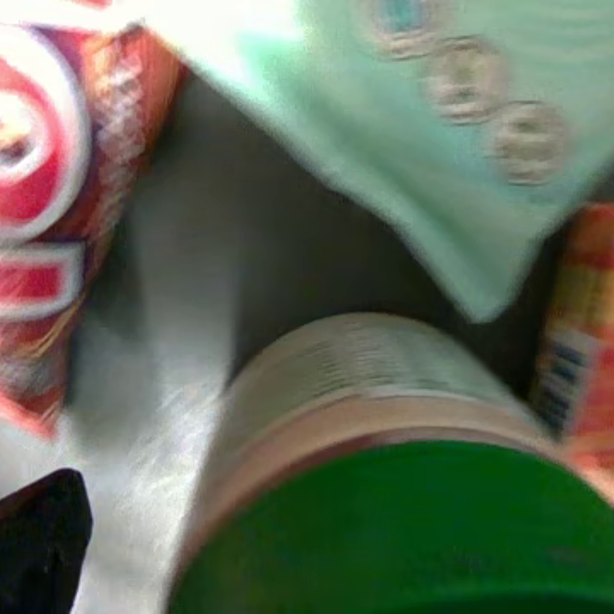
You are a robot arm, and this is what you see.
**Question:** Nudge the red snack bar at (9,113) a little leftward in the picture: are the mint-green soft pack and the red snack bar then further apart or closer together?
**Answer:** Further apart.

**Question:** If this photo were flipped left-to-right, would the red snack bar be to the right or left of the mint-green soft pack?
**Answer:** Right.

